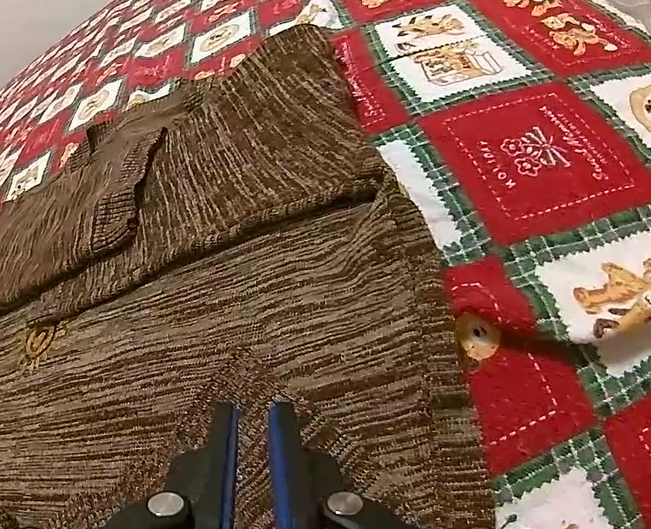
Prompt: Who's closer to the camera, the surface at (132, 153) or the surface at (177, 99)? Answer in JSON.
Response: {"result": "surface at (132, 153)"}

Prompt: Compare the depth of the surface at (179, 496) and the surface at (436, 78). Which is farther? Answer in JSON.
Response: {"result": "surface at (436, 78)"}

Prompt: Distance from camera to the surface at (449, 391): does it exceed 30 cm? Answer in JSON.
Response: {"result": false}

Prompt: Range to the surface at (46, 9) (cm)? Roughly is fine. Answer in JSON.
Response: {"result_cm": 155}

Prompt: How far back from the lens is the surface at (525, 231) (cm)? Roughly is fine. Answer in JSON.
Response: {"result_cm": 18}

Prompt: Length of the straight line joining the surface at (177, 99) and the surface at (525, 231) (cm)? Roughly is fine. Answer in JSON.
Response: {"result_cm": 33}

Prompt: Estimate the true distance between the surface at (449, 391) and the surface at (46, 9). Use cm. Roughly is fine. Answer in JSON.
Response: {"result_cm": 230}

